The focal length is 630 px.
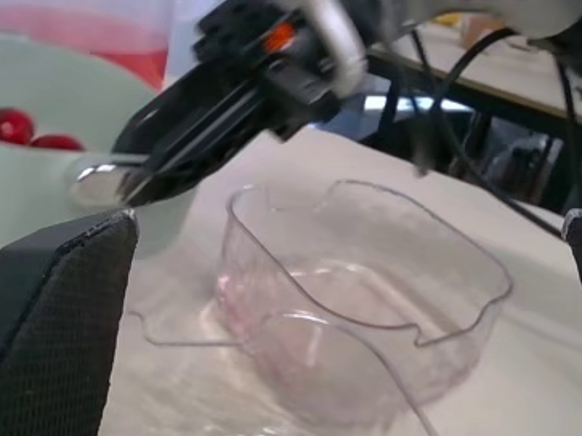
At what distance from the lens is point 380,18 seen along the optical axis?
0.280 m

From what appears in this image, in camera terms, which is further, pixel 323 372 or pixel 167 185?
pixel 323 372

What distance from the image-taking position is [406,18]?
0.987 feet

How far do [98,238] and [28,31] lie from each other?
1.653ft

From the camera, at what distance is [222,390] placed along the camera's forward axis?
0.352 metres

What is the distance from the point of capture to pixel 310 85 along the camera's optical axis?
245mm

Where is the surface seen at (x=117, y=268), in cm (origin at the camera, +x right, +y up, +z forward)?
(-2.5, -0.7, 9.3)

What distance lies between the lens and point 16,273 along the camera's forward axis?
7.1 cm

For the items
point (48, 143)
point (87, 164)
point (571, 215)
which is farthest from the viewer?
point (48, 143)

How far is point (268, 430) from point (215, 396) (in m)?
0.034

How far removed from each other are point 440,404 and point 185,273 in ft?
0.609

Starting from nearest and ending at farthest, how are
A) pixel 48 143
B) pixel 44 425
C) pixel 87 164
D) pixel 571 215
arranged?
pixel 44 425 → pixel 571 215 → pixel 87 164 → pixel 48 143

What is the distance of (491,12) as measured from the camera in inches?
11.69

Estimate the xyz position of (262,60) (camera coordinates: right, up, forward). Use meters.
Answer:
(-0.012, 0.063, 0.249)

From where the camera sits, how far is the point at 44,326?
68 millimetres

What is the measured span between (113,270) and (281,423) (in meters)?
0.272

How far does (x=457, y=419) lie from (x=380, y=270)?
14.0 centimetres

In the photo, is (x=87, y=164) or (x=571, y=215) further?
(x=87, y=164)

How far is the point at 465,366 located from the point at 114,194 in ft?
0.774

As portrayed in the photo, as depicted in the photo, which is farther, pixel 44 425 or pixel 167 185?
pixel 167 185

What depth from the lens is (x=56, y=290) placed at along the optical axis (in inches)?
2.80

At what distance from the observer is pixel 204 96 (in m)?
0.259

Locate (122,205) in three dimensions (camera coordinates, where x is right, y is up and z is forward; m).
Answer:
(-0.069, 0.005, 0.261)
